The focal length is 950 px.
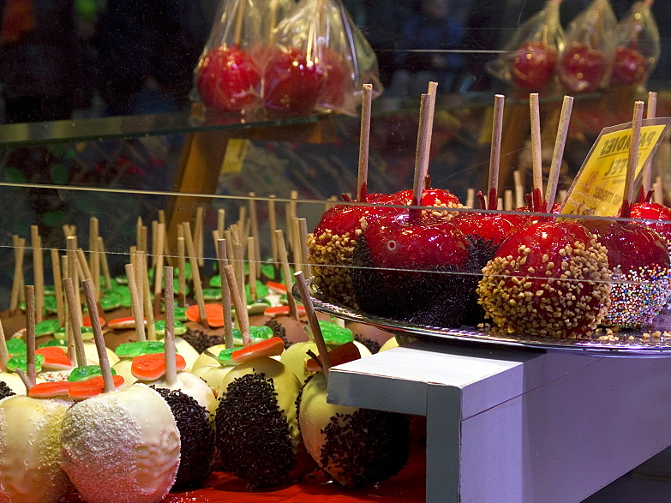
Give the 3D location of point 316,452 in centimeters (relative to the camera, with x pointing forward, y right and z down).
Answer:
(98, -2, 21)

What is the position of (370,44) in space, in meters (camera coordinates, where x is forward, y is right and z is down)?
(1.14, 0.04, -0.25)

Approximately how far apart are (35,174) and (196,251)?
0.18 metres

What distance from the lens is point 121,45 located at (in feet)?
3.24

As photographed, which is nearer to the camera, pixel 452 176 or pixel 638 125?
pixel 638 125

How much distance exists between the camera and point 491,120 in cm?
116

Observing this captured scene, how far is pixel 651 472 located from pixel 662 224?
691mm

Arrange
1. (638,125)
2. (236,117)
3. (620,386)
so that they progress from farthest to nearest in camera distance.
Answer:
(236,117) → (620,386) → (638,125)

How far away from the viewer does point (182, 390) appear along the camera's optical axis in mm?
1045

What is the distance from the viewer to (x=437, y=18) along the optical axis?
1.06 metres

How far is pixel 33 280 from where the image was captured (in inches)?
56.2

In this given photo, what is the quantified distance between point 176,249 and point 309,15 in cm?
46

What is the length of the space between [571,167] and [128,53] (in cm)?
47

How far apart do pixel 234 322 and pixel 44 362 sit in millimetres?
408

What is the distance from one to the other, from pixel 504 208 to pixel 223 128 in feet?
1.19

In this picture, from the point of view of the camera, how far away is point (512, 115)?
3.79ft

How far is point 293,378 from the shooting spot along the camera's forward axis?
1.07 metres

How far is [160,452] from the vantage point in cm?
94

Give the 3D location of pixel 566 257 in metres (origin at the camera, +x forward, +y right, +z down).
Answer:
(0.82, 0.20, 0.01)

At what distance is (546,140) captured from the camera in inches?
39.6

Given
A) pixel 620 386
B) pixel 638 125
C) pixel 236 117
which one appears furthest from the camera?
pixel 236 117

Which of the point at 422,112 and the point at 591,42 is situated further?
the point at 591,42

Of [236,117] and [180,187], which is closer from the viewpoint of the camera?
[180,187]
